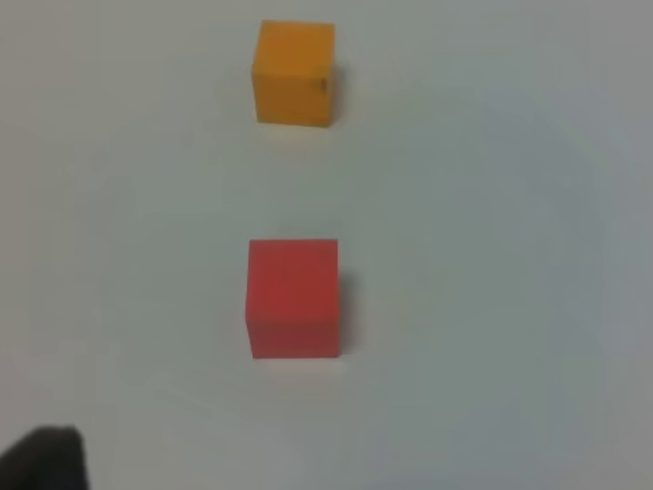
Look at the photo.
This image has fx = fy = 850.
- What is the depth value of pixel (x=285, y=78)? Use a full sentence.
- In this image, the depth of pixel (x=285, y=78) is roughly 448 mm.
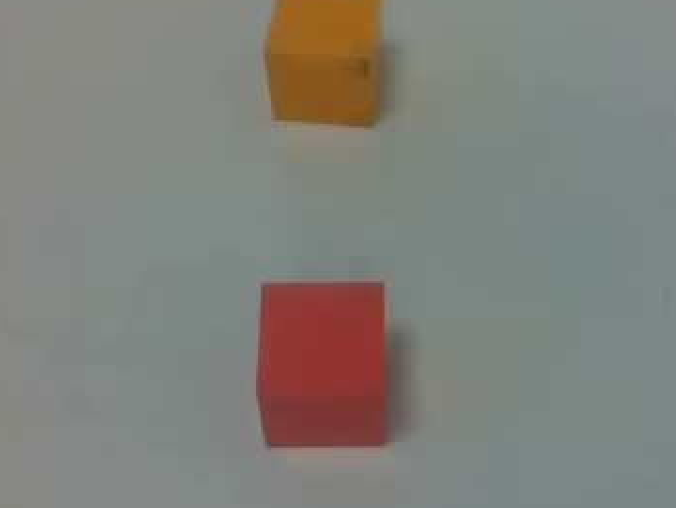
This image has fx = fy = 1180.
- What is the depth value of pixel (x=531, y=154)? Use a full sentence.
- In this image, the depth of pixel (x=531, y=154) is roughly 469 mm.
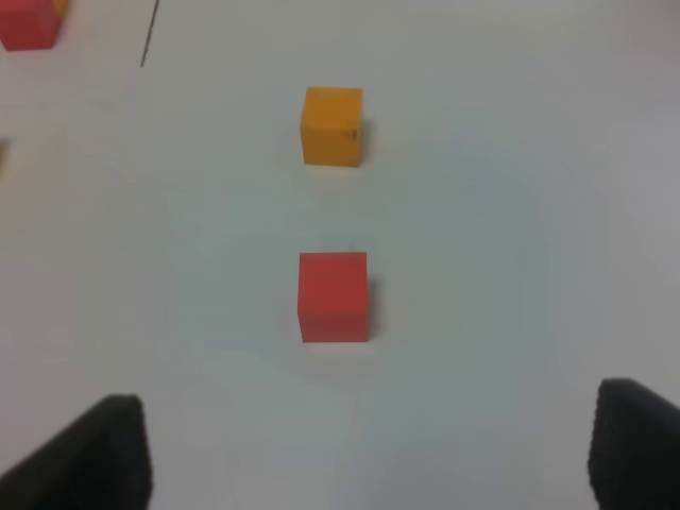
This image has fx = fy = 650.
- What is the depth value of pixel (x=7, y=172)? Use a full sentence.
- In this image, the depth of pixel (x=7, y=172) is roughly 482 mm.
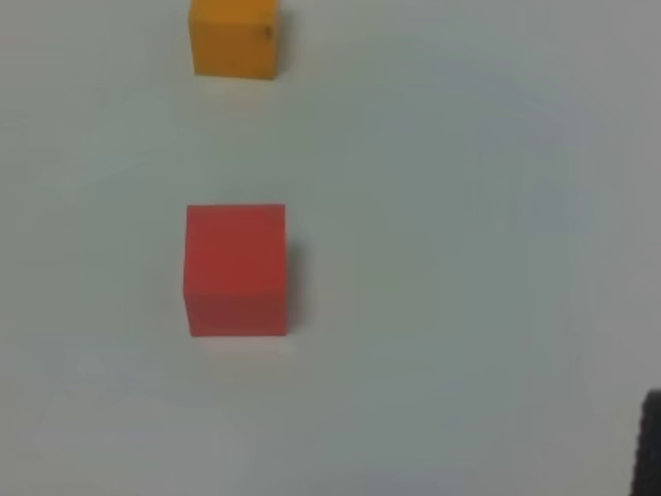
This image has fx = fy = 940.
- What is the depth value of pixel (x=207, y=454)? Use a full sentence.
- In this image, the depth of pixel (x=207, y=454) is roughly 365 mm.
